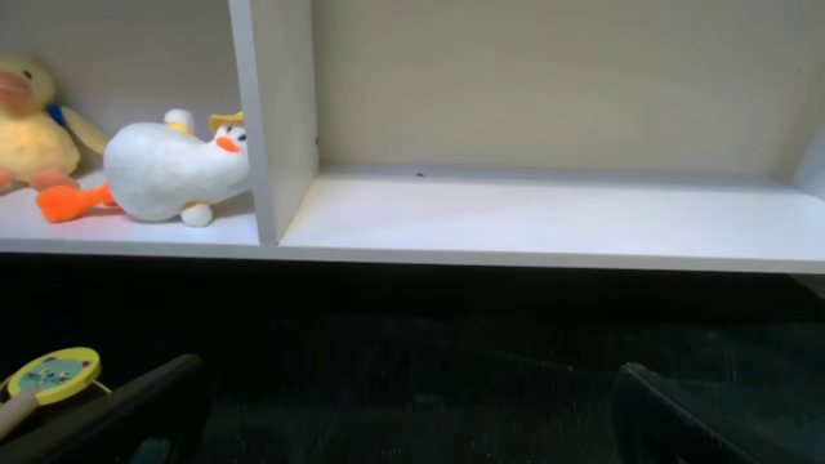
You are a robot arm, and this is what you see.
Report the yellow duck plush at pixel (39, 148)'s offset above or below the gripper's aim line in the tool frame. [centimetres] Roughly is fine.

4 centimetres down

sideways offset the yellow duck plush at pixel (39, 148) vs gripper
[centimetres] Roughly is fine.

34 centimetres to the left

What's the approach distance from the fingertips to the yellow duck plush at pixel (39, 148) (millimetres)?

291 millimetres

